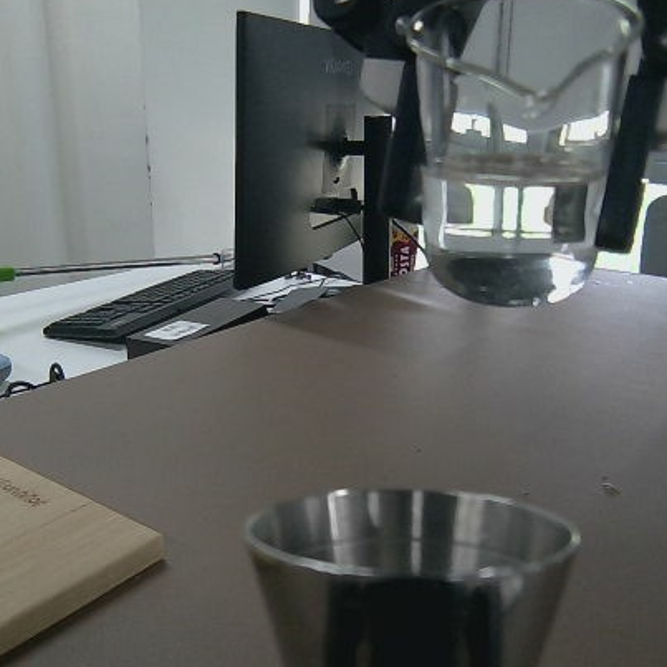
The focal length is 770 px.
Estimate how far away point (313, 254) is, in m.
1.127
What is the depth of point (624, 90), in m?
0.162
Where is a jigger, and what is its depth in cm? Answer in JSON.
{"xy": [409, 599], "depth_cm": 12.8}
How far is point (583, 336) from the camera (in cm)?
90.5
